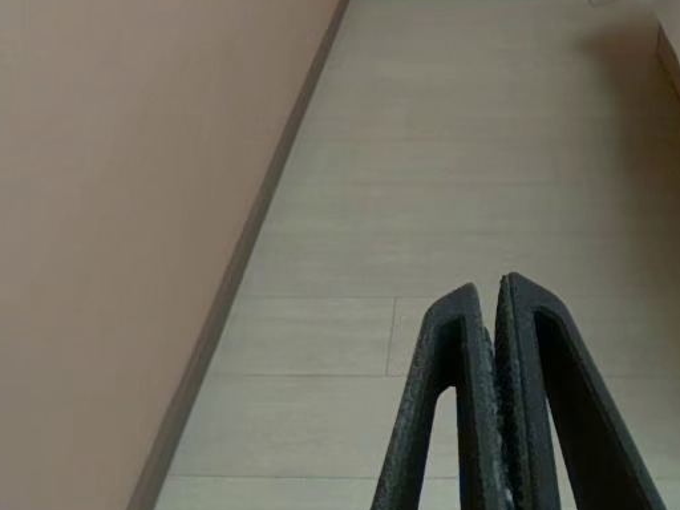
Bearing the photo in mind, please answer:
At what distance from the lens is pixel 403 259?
4.869 feet

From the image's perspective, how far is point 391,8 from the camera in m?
2.748

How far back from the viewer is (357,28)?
258.7 cm

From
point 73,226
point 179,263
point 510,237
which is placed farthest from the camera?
point 510,237

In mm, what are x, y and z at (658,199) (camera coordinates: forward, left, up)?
(1595, -595, 103)

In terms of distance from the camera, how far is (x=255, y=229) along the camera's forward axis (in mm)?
1578

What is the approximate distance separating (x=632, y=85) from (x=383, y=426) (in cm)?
130.6

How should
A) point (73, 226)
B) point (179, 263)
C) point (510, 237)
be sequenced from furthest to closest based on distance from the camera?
point (510, 237) → point (179, 263) → point (73, 226)

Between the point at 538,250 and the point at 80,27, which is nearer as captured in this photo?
the point at 80,27

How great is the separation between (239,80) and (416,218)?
0.391 meters

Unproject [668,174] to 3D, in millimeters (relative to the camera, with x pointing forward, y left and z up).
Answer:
(1675, -645, 158)

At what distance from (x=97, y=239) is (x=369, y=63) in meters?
1.499

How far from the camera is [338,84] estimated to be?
2.212m

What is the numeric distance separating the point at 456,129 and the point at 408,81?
0.313 meters

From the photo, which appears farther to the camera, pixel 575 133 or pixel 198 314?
pixel 575 133

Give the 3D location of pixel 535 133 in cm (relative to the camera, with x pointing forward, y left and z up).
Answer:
(188.2, -42.5, 26.0)

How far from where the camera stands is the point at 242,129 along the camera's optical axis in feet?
5.059

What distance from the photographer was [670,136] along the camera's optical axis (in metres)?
1.828

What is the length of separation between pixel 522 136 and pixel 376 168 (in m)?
0.335

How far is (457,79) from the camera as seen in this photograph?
219.6 centimetres

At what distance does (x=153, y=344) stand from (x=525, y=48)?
1594mm

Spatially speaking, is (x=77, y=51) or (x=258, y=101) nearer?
(x=77, y=51)

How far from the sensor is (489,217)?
1588 millimetres
